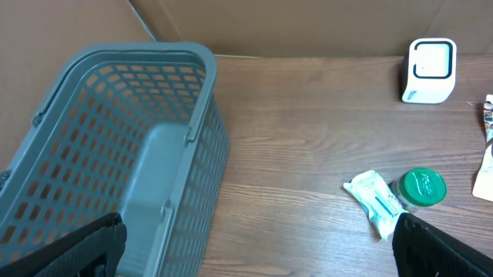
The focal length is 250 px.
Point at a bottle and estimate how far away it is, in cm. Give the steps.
Pixel: (418, 188)
Edges: (401, 202), (439, 175)
Size in pixels = sqrt((439 - 401)**2 + (202 - 175)**2) = 47 px
Physical size ~ 7.9 cm
Depth = focal length * physical size / size in pixels = 250 * 7.9 / 47 = 42.0 cm
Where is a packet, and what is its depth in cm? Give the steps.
Pixel: (367, 188)
Edges: (365, 210), (390, 192)
Size in pixels = sqrt((390 - 365)**2 + (210 - 192)**2) = 31 px
Physical size ~ 6.2 cm
Depth = focal length * physical size / size in pixels = 250 * 6.2 / 31 = 50.0 cm
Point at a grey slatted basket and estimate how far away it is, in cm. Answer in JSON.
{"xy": [122, 152], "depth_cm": 58.9}
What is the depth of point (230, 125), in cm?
66.0
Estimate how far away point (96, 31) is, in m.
0.609
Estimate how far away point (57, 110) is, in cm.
42.9
